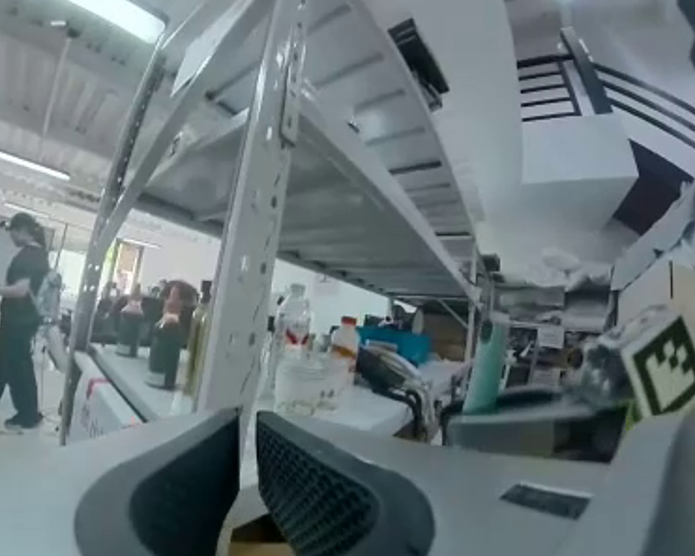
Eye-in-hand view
(1) How much distance separates the camera from the spot at pixel (x=147, y=10), in centimeters? A rough figure will do. Tell me briefly.
Solution: Estimated at 78 centimetres.
(2) Give me the depth of the spot at pixel (x=422, y=145). Answer in centimeters. A rough figure will do. Tell me briefly.
Solution: The depth is 101 centimetres.
(3) closer to camera: the spot at pixel (x=471, y=233) or the teal grip @ (x=482, y=369)? Tell me briefly.
Solution: The teal grip @ (x=482, y=369) is the nearer one.
(4) Pick the nearer of the spot at pixel (x=418, y=352) and the spot at pixel (x=120, y=373). Tell me briefly.
Solution: Pretty sure it's the spot at pixel (x=120, y=373).
(5) Which would the camera see as farther away: the spot at pixel (x=199, y=386) or the spot at pixel (x=476, y=113)? Tell me briefly.
Solution: Probably the spot at pixel (x=476, y=113).
